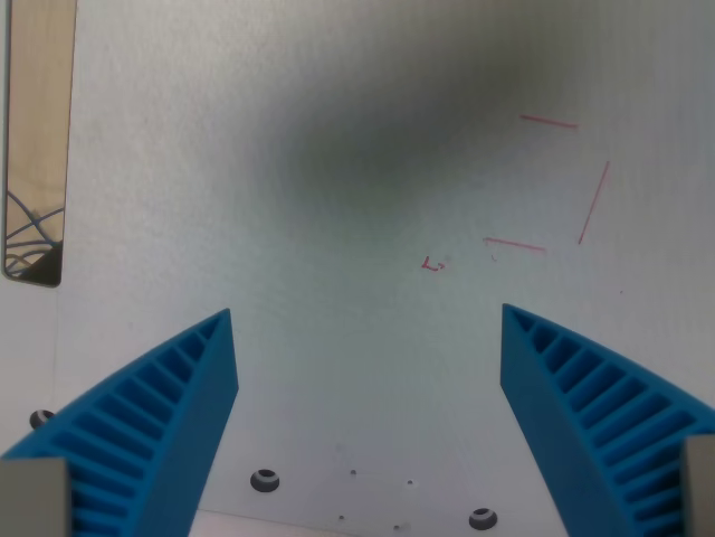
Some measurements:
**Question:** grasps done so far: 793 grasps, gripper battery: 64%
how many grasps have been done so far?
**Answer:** 793 grasps

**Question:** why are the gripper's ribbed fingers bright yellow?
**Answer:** they're not yellow, they're blue

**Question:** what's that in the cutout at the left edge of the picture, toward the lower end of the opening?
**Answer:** it's some thin, dark bluish cables.

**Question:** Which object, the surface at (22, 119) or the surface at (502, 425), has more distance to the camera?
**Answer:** the surface at (502, 425)

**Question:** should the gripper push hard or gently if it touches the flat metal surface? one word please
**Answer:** gently

